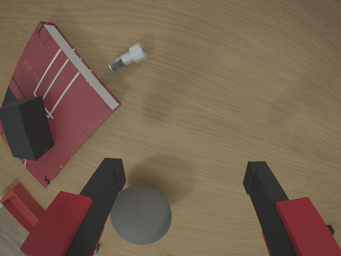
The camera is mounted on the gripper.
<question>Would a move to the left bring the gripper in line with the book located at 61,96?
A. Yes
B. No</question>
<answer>A.</answer>
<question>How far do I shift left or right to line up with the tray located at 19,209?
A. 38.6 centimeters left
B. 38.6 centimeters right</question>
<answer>A.</answer>
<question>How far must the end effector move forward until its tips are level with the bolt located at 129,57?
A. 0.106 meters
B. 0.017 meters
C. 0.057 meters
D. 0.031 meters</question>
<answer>D.</answer>
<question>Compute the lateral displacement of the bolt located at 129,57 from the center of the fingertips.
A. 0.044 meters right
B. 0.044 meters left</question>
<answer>B.</answer>
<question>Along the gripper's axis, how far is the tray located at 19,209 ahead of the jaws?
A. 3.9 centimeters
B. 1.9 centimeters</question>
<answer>A.</answer>
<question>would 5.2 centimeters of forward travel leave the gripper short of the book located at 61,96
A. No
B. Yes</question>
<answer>A.</answer>
